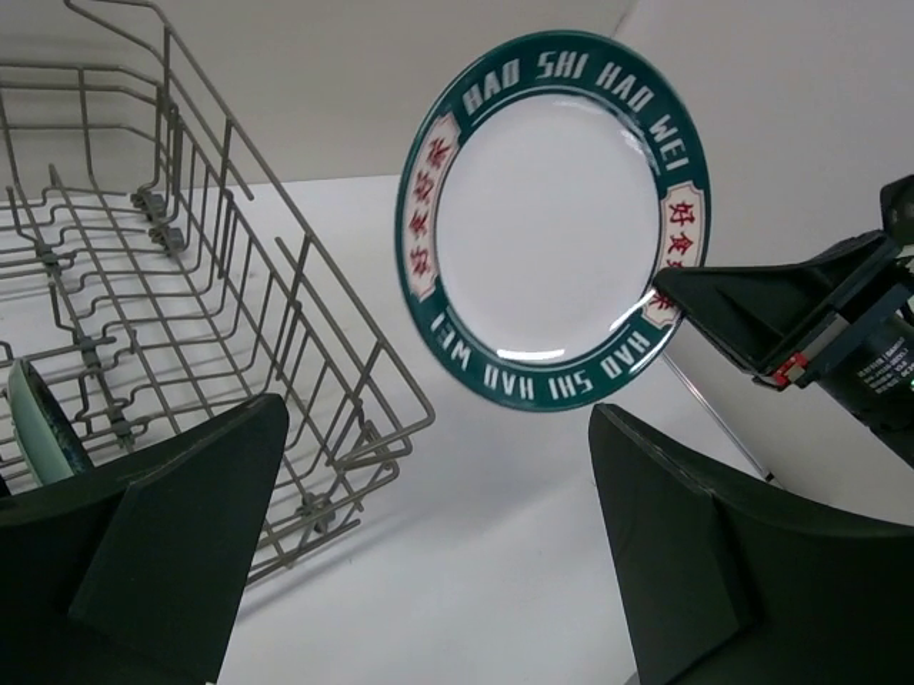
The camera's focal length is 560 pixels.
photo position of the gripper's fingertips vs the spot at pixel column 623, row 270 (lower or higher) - lower
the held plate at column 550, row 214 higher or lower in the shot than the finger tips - higher
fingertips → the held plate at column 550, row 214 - 210 millimetres
